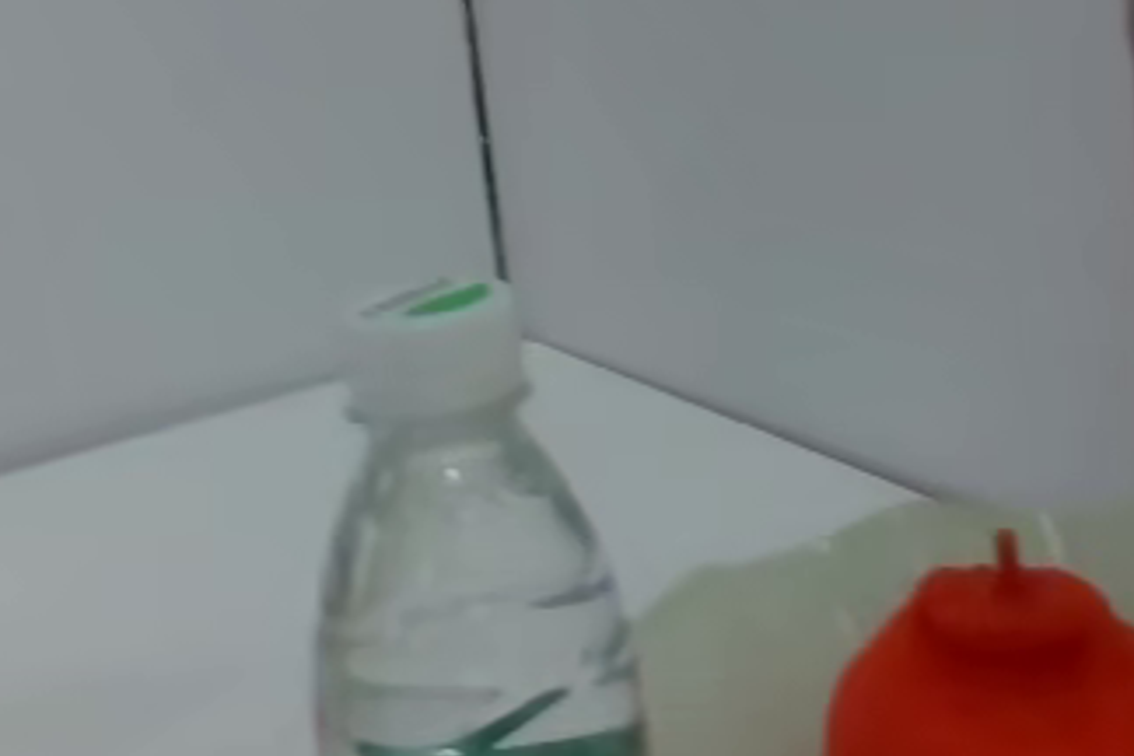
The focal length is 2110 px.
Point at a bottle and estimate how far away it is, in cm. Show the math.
Pixel: (484, 708)
Endpoints: (317, 662), (623, 626)
Size in pixels = √((623 − 317)² + (662 − 626)²) = 308 px
Actual size ≈ 5.4 cm
Depth = focal length × actual size ÷ size in pixels = 2110 × 5.4 ÷ 308 = 37.0 cm
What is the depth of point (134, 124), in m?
0.881
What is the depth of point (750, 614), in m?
0.532
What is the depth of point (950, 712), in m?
0.461
